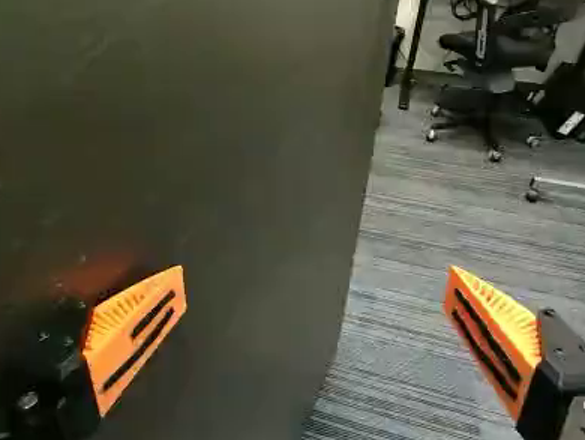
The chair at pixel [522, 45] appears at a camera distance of 1.65 m.
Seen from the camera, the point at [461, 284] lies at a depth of 0.17 m.
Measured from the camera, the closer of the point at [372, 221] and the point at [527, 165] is the point at [372, 221].
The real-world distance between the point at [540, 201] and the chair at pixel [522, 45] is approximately 0.77 m.
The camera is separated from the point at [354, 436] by 0.93 m.
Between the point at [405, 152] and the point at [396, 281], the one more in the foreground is the point at [396, 281].
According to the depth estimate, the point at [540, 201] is 1.65 m from the camera.
